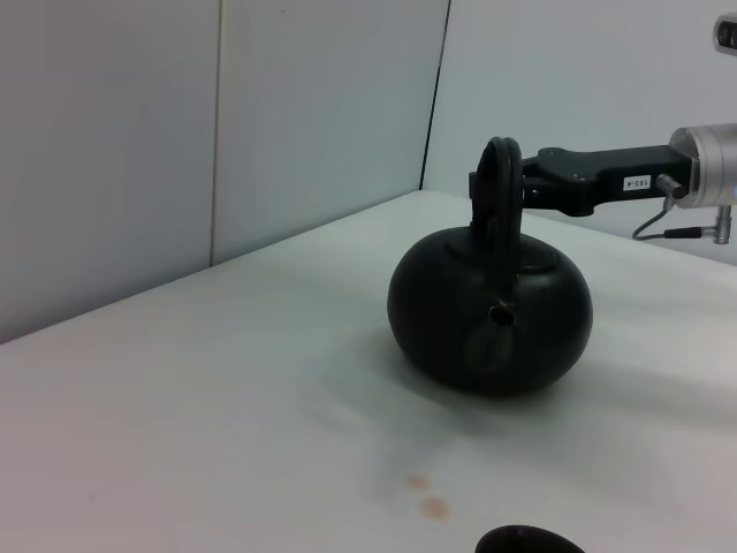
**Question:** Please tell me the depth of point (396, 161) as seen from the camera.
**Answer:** 0.848 m.

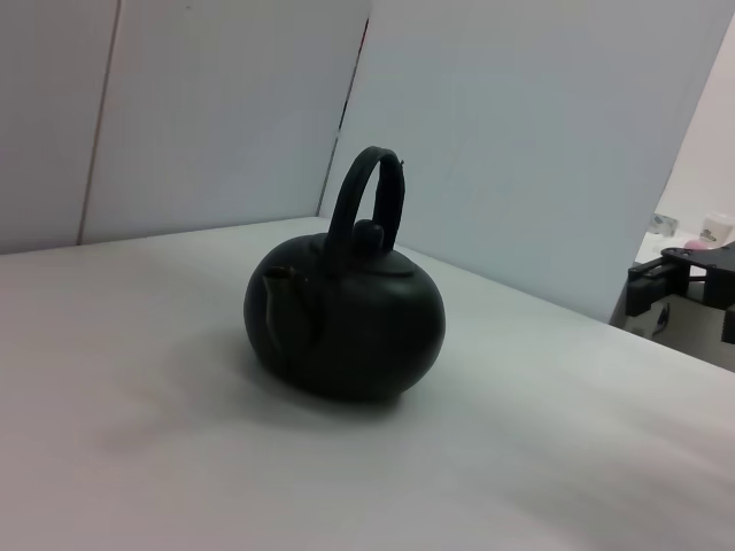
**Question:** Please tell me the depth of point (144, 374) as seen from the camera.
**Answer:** 0.412 m.

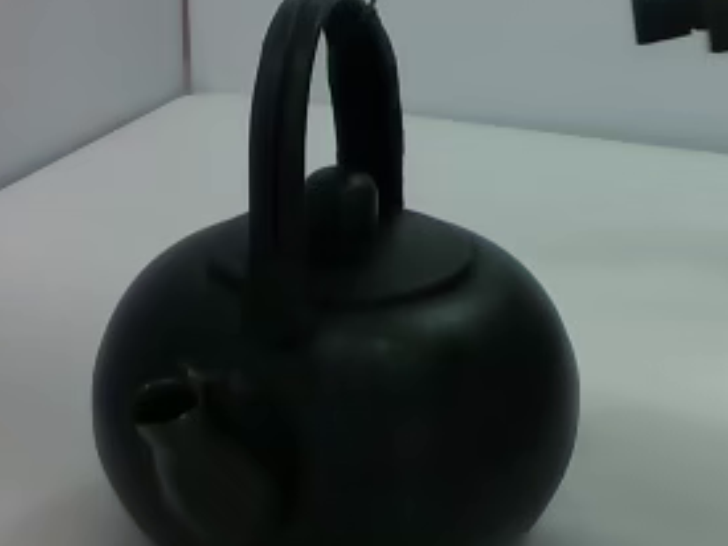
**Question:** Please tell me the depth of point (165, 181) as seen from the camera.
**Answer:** 0.767 m.

